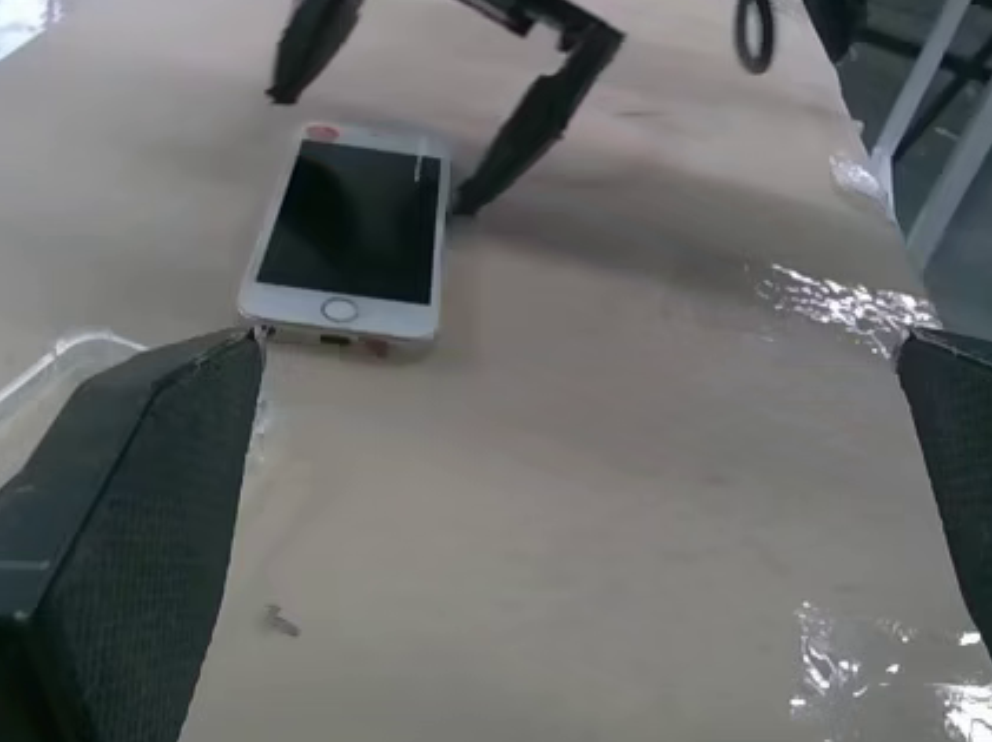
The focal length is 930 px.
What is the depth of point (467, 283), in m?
0.28
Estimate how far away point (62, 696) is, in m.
0.06
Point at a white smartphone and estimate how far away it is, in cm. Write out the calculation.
Pixel: (345, 265)
Edges: (263, 228), (442, 243)
Span in the image = sqrt((442 - 263)^2 + (243 - 228)^2) = 180 px
True span: about 5.4 cm
Depth = focal length * true span / span in the image = 930 * 5.4 / 180 = 27.9 cm
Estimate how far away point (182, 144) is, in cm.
31.0
